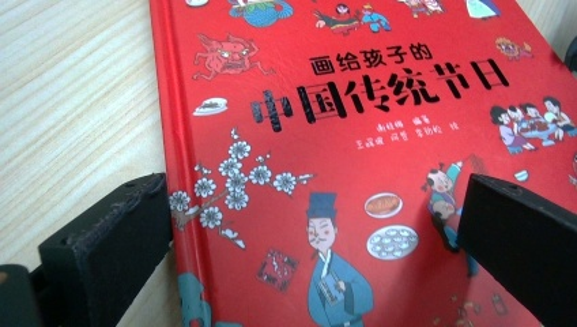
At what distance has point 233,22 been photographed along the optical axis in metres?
0.119

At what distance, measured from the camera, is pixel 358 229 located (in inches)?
3.52

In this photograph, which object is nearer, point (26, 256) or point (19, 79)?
point (26, 256)

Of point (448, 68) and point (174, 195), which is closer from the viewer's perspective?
point (174, 195)

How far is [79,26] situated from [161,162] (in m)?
0.083

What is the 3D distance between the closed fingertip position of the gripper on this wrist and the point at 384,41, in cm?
6.5

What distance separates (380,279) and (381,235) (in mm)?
13

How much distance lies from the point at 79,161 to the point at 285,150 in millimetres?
79

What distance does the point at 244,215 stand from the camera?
0.089 m

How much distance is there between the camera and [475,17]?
0.133 meters

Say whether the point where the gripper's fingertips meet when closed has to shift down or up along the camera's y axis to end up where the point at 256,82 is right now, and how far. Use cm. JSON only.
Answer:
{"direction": "up", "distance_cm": 3.7}

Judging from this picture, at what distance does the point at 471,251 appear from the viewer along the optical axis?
0.265 ft

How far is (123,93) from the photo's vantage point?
124 mm

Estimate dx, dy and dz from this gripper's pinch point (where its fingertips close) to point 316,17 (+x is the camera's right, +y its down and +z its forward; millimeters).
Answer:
(2, -71, 13)

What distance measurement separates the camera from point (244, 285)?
8.2 centimetres

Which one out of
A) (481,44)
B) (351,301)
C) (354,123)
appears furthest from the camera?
(481,44)

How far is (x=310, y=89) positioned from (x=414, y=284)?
0.072 m

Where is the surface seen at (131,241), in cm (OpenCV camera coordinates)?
(-3.5, 1.7, 6.5)

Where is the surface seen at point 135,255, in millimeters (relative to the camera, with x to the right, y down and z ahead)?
(-35, 21, 67)

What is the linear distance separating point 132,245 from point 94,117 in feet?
0.253

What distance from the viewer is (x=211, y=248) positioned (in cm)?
8.5

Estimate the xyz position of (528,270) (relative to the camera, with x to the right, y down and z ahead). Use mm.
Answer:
(52, 23, 64)

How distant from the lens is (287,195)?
0.302 feet

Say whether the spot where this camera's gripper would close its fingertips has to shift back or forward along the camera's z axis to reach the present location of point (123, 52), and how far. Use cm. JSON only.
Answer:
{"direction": "forward", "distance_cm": 1.9}

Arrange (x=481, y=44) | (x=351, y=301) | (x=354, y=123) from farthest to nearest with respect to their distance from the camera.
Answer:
1. (x=481, y=44)
2. (x=354, y=123)
3. (x=351, y=301)

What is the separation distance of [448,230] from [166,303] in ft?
0.301
